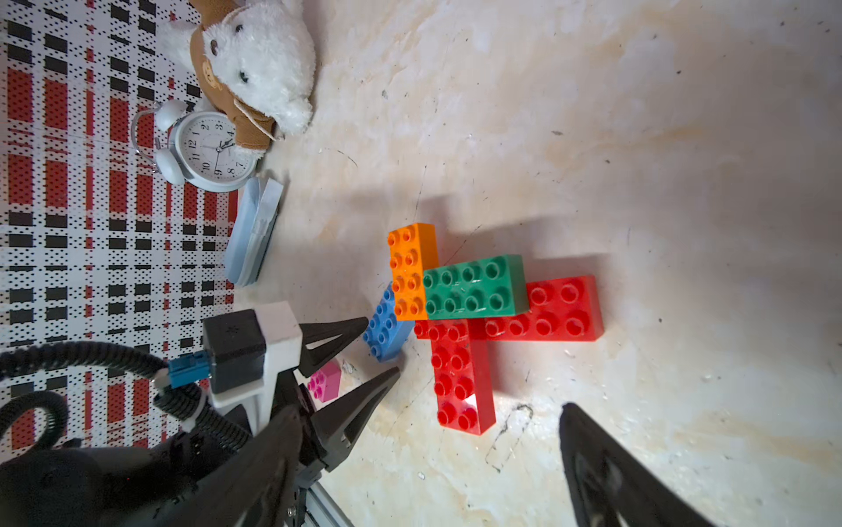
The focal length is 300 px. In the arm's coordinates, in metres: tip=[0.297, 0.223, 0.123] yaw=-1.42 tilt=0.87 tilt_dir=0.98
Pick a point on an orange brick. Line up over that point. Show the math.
Orange brick: at (410, 242)
Where the gripper would land: (549, 359)
Offset right in the picture: about -0.078 m
Offset up in the picture: about 0.070 m
Picture right, in the arm's axes = (cos(yaw), sin(yaw)) = (cos(-1.42), sin(-1.42)) = (0.150, -0.989)
Picture up, in the arm's axes = (-sin(yaw), cos(yaw)) = (0.989, 0.150)
Move = offset right * picture right + offset up * picture up = -0.078 * (0.150, -0.989) + 0.070 * (0.989, 0.150) = (0.058, 0.088) m
Goal = tip + move = (0.297, 0.223) + (0.058, 0.088) = (0.355, 0.311) m
Length of the move = sqrt(0.058^2 + 0.088^2) = 0.105 m
Already lined up (within 0.02 m)? 0.105 >= 0.02, so no
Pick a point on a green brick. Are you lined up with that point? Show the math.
Green brick: at (480, 288)
Where the gripper would land: (549, 359)
Offset right in the picture: about -0.024 m
Offset up in the picture: about 0.041 m
Picture right, in the arm's axes = (cos(yaw), sin(yaw)) = (cos(-1.42), sin(-1.42)) = (0.150, -0.989)
Picture up, in the arm's axes = (-sin(yaw), cos(yaw)) = (0.989, 0.150)
Move = offset right * picture right + offset up * picture up = -0.024 * (0.150, -0.989) + 0.041 * (0.989, 0.150) = (0.037, 0.030) m
Goal = tip + move = (0.297, 0.223) + (0.037, 0.030) = (0.334, 0.253) m
Length of the move = sqrt(0.037^2 + 0.030^2) = 0.048 m
Lined up (within 0.02 m)? 0.048 >= 0.02, so no
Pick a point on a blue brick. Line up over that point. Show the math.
Blue brick: at (387, 333)
Where the gripper would land: (549, 359)
Offset right in the picture: about -0.128 m
Offset up in the picture: about 0.003 m
Picture right, in the arm's axes = (cos(yaw), sin(yaw)) = (cos(-1.42), sin(-1.42)) = (0.150, -0.989)
Picture up, in the arm's axes = (-sin(yaw), cos(yaw)) = (0.989, 0.150)
Move = offset right * picture right + offset up * picture up = -0.128 * (0.150, -0.989) + 0.003 * (0.989, 0.150) = (-0.016, 0.127) m
Goal = tip + move = (0.297, 0.223) + (-0.016, 0.127) = (0.281, 0.350) m
Length of the move = sqrt((-0.016)^2 + 0.127^2) = 0.128 m
Already lined up (within 0.02 m)? 0.128 >= 0.02, so no
